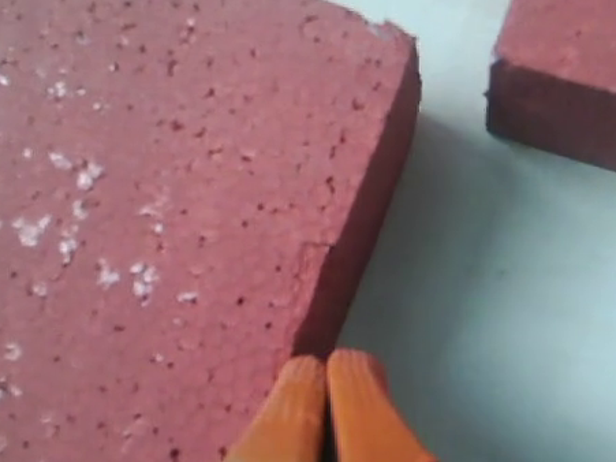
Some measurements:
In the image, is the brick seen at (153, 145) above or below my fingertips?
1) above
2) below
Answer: 1)
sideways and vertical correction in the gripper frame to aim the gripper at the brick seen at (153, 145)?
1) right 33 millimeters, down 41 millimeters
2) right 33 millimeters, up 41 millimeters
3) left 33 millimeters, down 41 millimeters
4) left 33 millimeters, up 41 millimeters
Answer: 4)
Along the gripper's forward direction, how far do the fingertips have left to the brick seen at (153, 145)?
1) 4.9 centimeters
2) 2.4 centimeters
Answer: 2)
